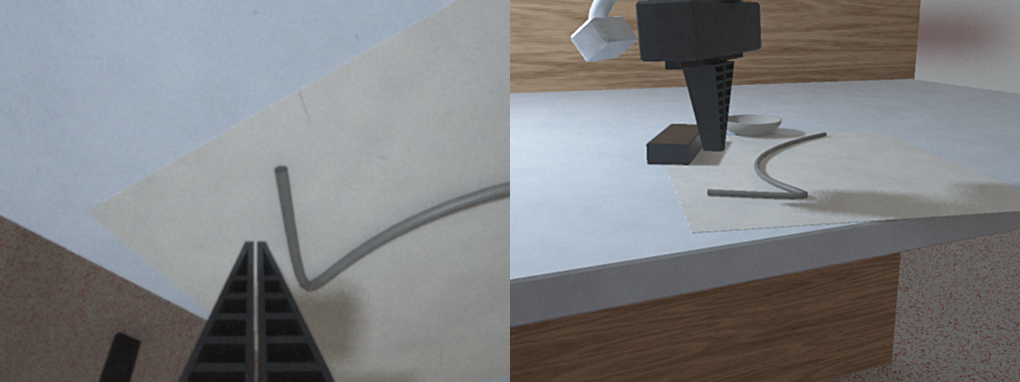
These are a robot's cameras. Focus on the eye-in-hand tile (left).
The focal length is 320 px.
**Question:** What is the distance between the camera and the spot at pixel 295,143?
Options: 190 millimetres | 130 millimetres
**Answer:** 130 millimetres

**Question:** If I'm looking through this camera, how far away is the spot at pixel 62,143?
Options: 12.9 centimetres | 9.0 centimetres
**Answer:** 12.9 centimetres

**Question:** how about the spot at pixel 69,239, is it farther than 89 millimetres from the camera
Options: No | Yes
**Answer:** Yes

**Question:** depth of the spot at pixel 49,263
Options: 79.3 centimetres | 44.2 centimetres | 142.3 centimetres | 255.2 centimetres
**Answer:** 142.3 centimetres

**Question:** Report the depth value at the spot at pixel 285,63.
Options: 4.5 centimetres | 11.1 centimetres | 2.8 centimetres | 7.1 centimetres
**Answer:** 11.1 centimetres

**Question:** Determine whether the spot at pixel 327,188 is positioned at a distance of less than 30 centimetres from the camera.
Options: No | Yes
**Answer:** Yes

